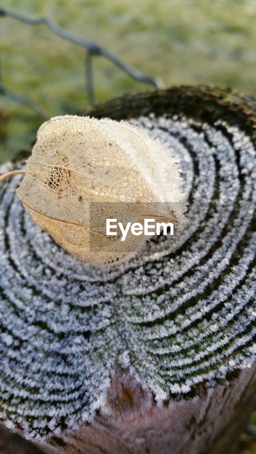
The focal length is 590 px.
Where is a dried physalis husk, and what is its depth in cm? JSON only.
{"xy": [99, 184], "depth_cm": 15.7}
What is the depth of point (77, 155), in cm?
15.7
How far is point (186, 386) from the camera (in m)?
0.156
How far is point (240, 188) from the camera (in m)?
0.181
